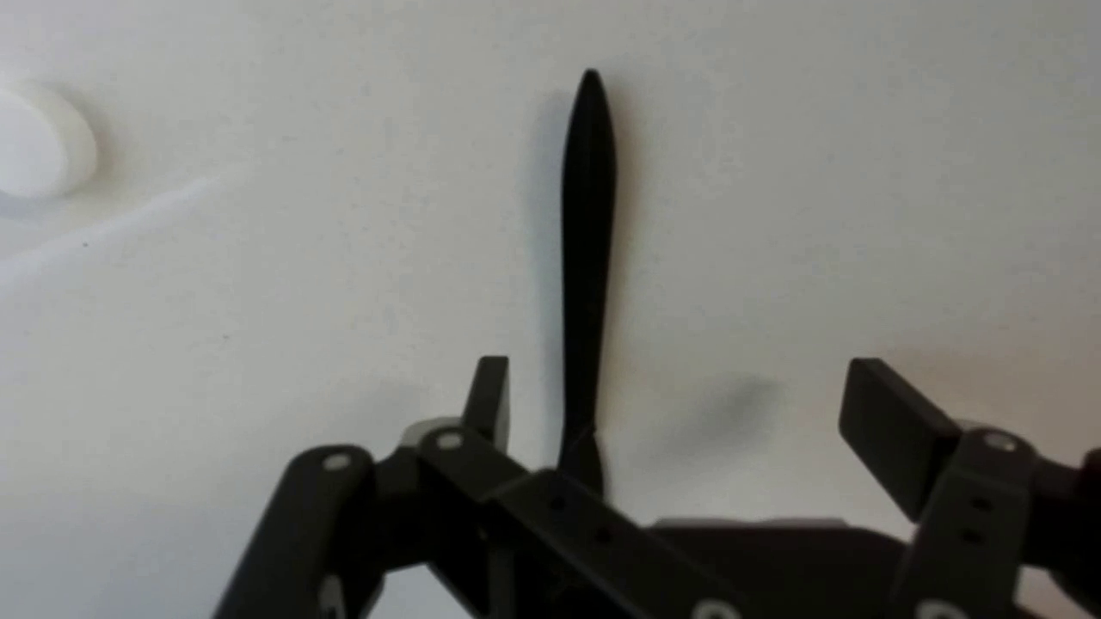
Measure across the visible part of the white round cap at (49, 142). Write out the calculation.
True span ~ 2.7 cm
Opposite edges: (49, 87), (49, 198)
Span in the image = 198 - 87 = 111 px
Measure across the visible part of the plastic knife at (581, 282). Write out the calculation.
True span ~ 1.2 cm
Opposite edges: (562, 282), (608, 282)
Span in the image = 608 - 562 = 46 px
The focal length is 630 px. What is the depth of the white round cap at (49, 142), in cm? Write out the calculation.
Distance = focal length * true span / span in the image = 630 * 2.7 / 111 = 15.3 cm
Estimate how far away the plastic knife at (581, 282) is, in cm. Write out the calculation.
Distance = focal length * true span / span in the image = 630 * 1.2 / 46 = 16.4 cm
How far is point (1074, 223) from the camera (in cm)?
15.3
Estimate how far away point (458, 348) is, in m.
0.177
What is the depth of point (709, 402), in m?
0.180
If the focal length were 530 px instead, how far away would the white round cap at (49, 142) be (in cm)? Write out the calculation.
Distance = focal length * true span / span in the image = 530 * 2.7 / 111 = 12.9 cm
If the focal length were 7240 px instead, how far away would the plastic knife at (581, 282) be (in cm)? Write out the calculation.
Distance = focal length * true span / span in the image = 7240 * 1.2 / 46 = 188.9 cm
